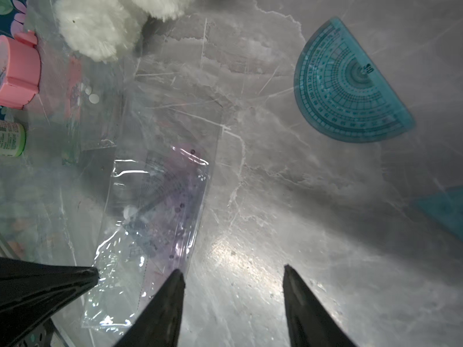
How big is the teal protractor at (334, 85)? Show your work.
Real size ≈ 9.2 cm
Endpoints: (305, 45), (376, 141)
Apparent size = √((376 − 305)² + (141 − 45)²) = 119 px
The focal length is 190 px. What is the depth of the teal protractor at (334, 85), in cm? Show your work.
Distance = focal length × real size / apparent size = 190 × 9.2 / 119 = 14.7 cm
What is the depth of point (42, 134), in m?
0.355
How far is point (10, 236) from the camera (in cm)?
39.1
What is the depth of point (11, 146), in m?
0.370
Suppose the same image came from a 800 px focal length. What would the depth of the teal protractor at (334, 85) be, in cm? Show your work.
Distance = focal length × real size / apparent size = 800 × 9.2 / 119 = 61.8 cm
